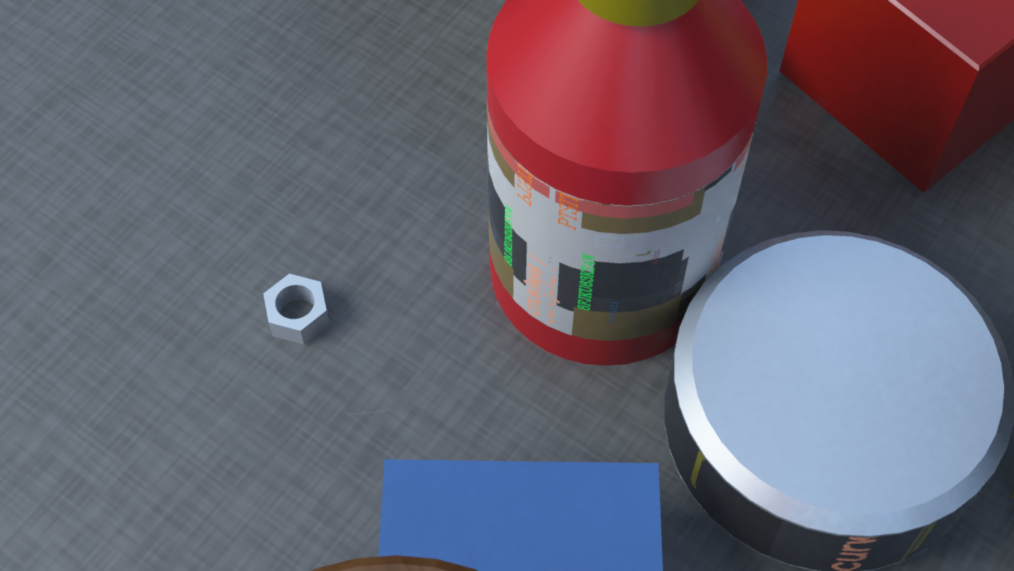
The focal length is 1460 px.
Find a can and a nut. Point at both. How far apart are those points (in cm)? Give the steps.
Can: pixel (836, 401), depth ≈ 35.8 cm
Nut: pixel (288, 294), depth ≈ 40.7 cm
Offset across the image ≈ 14.4 cm
Depth offset = 40.7 - 35.8 = 4.9 cm
Distance = √(offset across the image² + depth offset²) = √(14.4² + 4.9²) = 15.2 cm
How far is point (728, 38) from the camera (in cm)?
32.0
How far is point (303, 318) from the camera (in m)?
0.399
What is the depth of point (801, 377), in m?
0.361
